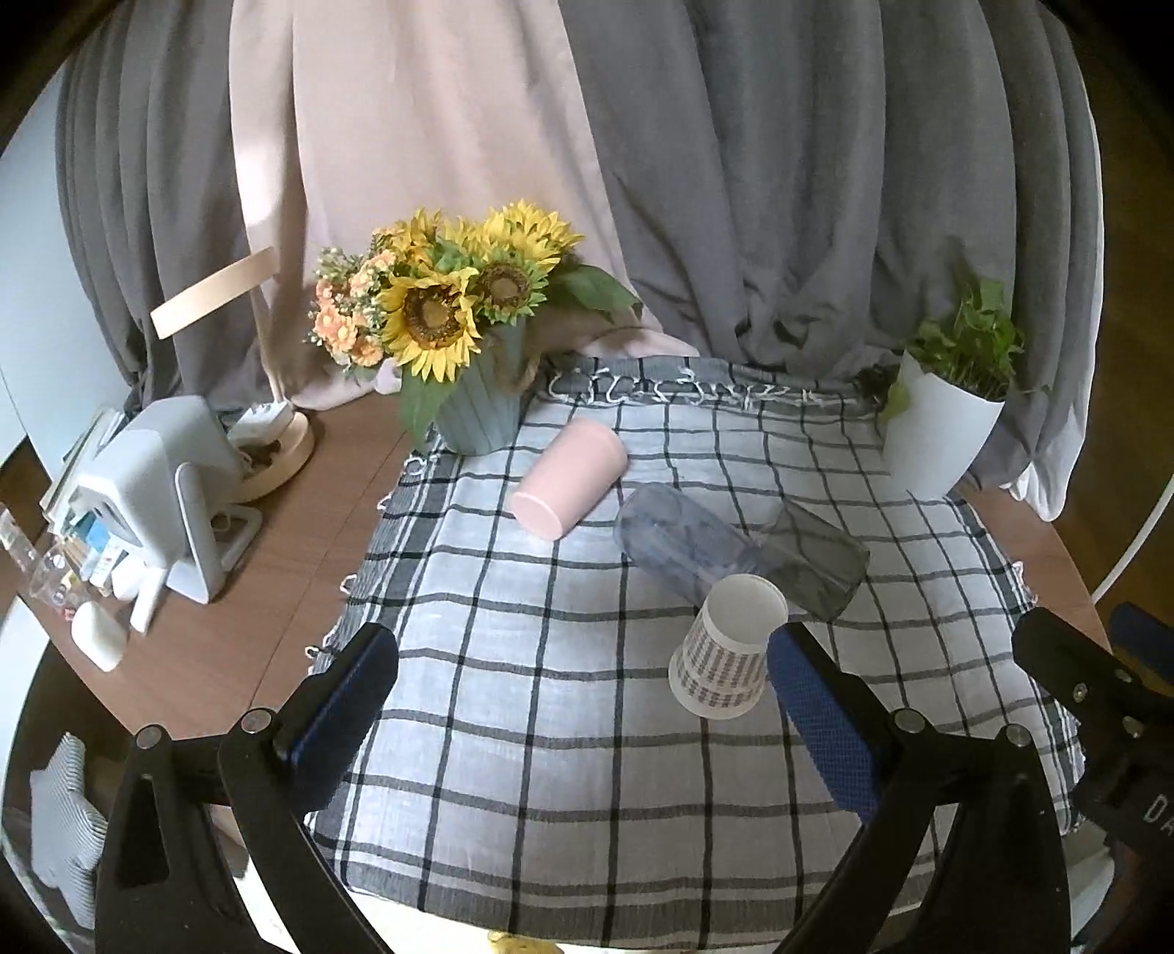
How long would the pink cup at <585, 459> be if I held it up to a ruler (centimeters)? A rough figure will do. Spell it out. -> Twelve centimetres
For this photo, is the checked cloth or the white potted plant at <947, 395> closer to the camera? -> The checked cloth
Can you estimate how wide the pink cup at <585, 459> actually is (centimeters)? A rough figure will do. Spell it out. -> Seven centimetres
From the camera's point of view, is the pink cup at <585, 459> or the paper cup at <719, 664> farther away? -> The pink cup
